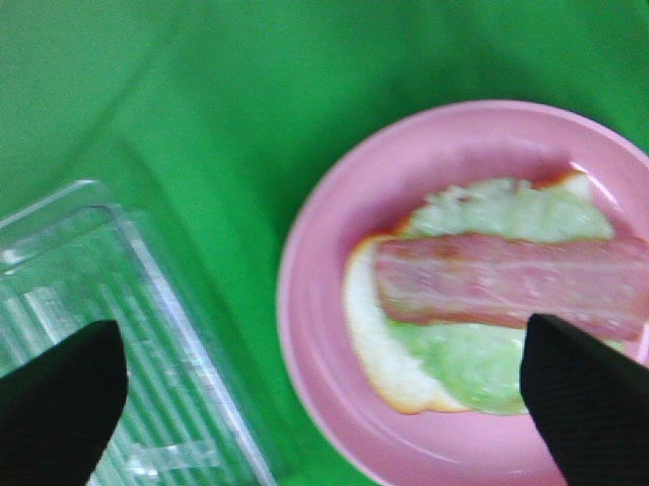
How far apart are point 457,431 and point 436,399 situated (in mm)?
37

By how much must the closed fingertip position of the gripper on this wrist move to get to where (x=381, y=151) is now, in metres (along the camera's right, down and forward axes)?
(0.029, -0.065, 0.119)

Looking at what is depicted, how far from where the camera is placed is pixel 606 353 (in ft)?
0.318

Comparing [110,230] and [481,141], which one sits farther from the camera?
[110,230]

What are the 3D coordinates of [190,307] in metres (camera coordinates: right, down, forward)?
(-0.074, 0.048, 0.280)

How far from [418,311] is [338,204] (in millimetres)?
66

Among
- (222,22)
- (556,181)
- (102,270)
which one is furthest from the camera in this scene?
(102,270)

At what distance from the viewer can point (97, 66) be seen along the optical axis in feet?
0.869

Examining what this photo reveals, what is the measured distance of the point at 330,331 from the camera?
0.269 m

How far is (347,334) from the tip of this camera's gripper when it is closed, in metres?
0.153

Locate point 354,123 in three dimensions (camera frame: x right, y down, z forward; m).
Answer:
(0.017, -0.051, 0.261)

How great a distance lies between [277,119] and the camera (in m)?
0.263

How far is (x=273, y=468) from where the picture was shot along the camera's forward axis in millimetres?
291

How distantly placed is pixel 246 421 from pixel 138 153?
0.532 ft

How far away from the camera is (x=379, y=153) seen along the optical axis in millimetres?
241

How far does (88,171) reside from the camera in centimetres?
27.2

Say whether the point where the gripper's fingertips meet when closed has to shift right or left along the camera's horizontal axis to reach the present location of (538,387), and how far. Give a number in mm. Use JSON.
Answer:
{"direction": "right", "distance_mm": 49}

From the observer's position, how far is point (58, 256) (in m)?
0.280

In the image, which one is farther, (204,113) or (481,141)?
(204,113)

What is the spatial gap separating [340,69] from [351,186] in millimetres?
62

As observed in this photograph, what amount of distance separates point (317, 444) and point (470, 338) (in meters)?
0.110

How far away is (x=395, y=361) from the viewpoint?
0.255m

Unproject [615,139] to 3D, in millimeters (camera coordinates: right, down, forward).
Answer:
(131, -37, 226)

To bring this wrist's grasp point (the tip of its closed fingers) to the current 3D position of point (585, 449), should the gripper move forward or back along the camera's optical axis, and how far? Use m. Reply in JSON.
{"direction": "back", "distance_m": 0.024}

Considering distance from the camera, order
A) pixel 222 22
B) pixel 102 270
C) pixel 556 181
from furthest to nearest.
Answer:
1. pixel 102 270
2. pixel 222 22
3. pixel 556 181

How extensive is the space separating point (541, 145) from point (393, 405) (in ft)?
0.490

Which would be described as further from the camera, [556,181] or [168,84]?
[168,84]
